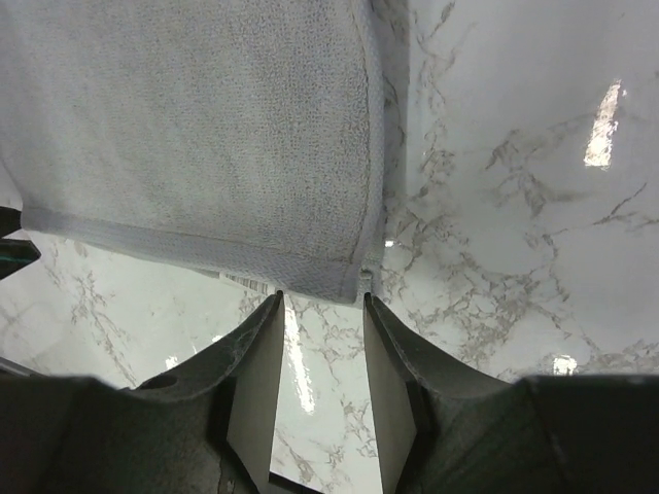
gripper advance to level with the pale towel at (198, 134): 0.066 m
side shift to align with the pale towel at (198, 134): 0.052 m left
